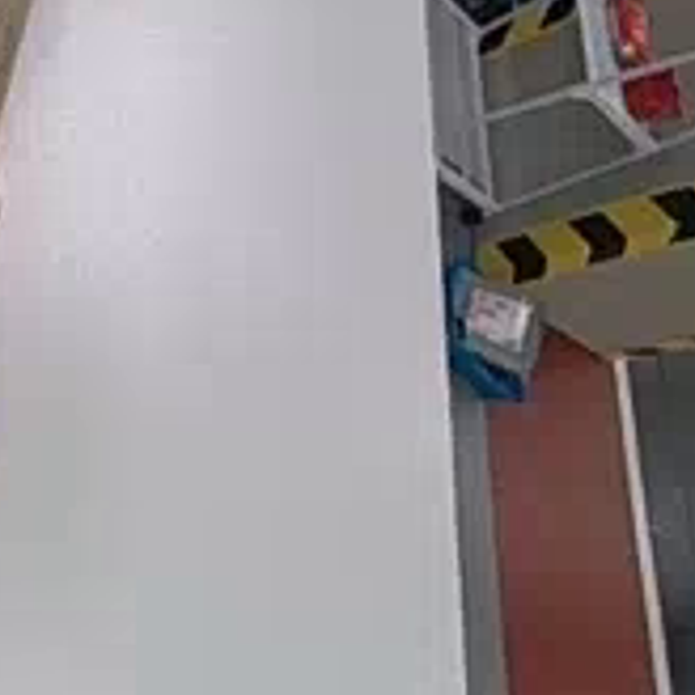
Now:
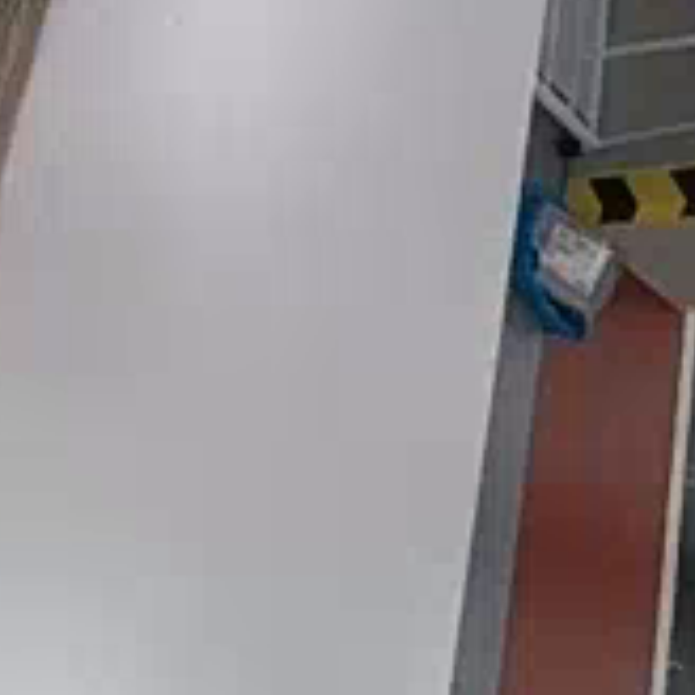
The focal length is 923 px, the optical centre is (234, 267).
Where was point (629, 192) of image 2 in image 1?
[536, 249]
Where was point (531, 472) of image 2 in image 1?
[500, 544]
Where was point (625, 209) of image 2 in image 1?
[535, 265]
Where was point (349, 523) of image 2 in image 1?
[322, 507]
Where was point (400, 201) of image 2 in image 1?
[315, 166]
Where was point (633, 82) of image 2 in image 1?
[517, 145]
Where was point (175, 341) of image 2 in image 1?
[95, 304]
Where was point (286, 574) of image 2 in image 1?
[261, 566]
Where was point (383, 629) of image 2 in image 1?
[381, 627]
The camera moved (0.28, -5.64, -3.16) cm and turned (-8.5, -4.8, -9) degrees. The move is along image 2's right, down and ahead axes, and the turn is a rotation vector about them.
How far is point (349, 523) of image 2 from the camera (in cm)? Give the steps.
Same point in image 1: (322, 507)
Lens distortion: small
With the camera's turn undone = (322, 507) rotated by (8.5, 4.8, 9) degrees = (370, 384)
Disparity in y = 384 - 523 = -139 px
Pixels from centre = 384 - 267 = 117 px
Depth = (focal length * move down - pixels from centre * move ahead) / disparity = (923 * (-5.64) - 117 * (-3.16)) / (-139) = (-5205.72 - (-369.72)) / (-139) = -4836 / (-139) = 34.8 cm
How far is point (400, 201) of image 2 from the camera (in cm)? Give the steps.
Same point in image 1: (315, 166)
Lens distortion: small
With the camera's turn undone = (315, 166) rotated by (8.5, 4.8, 9) degrees = (423, 43)
Disparity in y = 43 - 201 = -158 px
Pixels from centre = 43 - 267 = -224 px
Depth = (focal length * move down - pixels from centre * move ahead) / disparity = (923 * (-5.64) - (-224) * (-3.16)) / (-158) = (-5205.72 - 707.84) / (-158) = -5913.56 / (-158) = 37.4 cm
